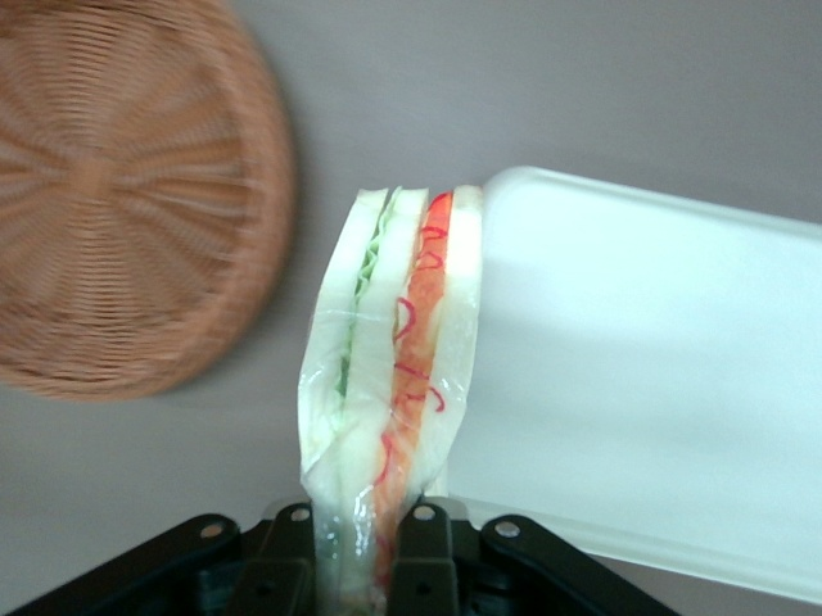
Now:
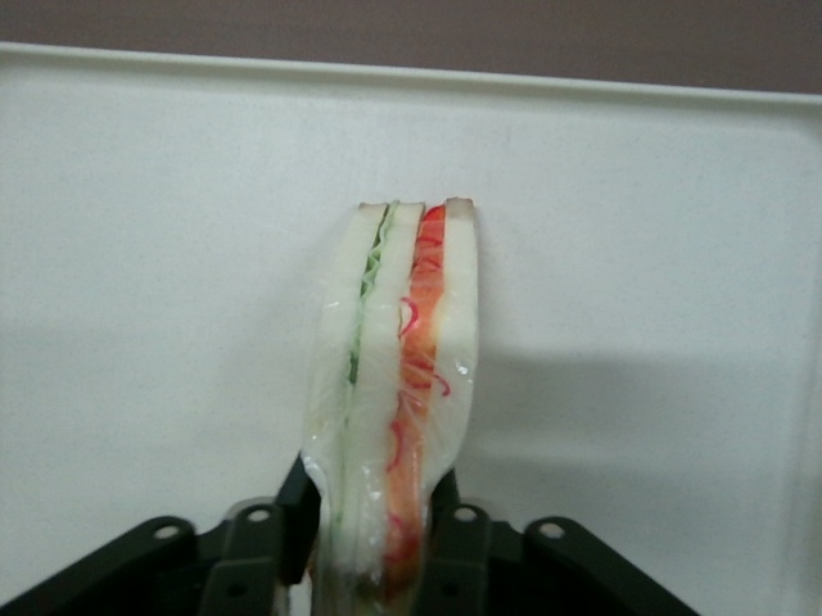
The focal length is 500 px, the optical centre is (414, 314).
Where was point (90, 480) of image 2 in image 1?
[527, 424]
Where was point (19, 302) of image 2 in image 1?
[510, 317]
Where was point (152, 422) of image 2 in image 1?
[573, 397]
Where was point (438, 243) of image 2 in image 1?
moved
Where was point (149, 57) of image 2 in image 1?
[628, 188]
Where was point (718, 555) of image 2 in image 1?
out of view
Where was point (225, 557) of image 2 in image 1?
on the gripper
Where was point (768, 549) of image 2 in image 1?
out of view
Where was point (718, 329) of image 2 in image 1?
out of view
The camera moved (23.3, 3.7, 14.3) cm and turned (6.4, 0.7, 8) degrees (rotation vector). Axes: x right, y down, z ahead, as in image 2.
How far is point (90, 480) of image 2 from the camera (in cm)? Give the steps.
Match in image 1: (527, 424)
Lens distortion: small
With the camera's turn undone = (527, 424) rotated by (-6.4, -0.7, -8) degrees = (542, 467)
Disparity in x = 542 - 90 = 452 px
Pixels from centre = 542 - 414 = 128 px
Depth = (focal length * move right - pixels from centre * move ahead) / disparity = (500 * 23.3 - 128 * 14.3) / 452 = (11650 - 1830.4) / 452 = 9819.6 / 452 = 21.7 cm
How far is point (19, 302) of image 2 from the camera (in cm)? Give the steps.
Match in image 1: (510, 317)
Lens distortion: small
With the camera's turn undone = (510, 317) rotated by (-6.4, -0.7, -8) degrees = (508, 360)
Disparity in x = 508 - 19 = 489 px
Pixels from centre = 508 - 414 = 94 px
Depth = (focal length * move right - pixels from centre * move ahead) / disparity = (500 * 23.3 - 94 * 14.3) / 489 = (11650 - 1344.2) / 489 = 10305.8 / 489 = 21.1 cm
